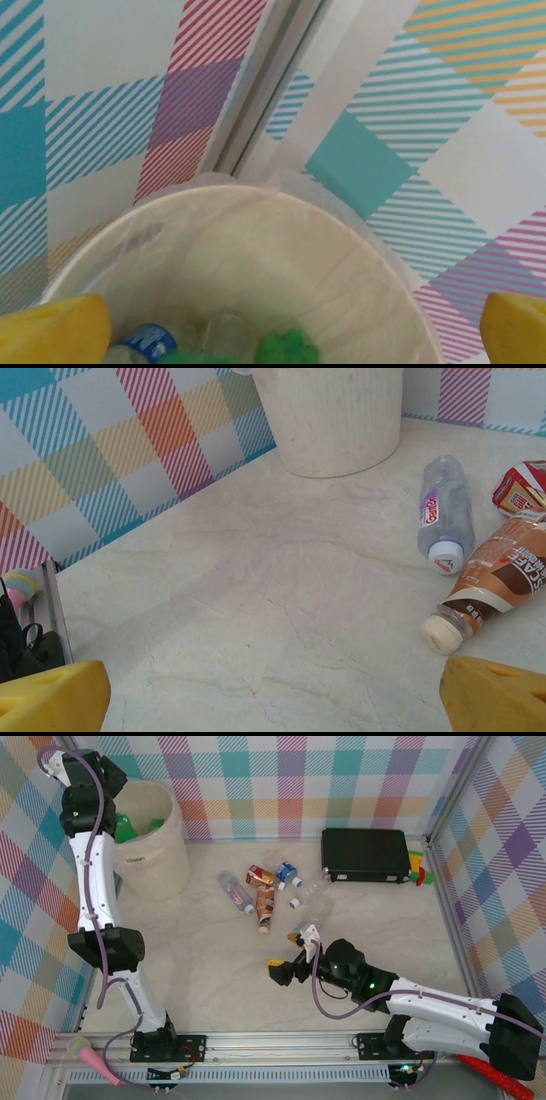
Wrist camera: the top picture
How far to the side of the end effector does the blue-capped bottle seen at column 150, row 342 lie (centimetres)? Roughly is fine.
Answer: left 12
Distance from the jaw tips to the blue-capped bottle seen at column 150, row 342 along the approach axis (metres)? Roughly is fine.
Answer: 0.16
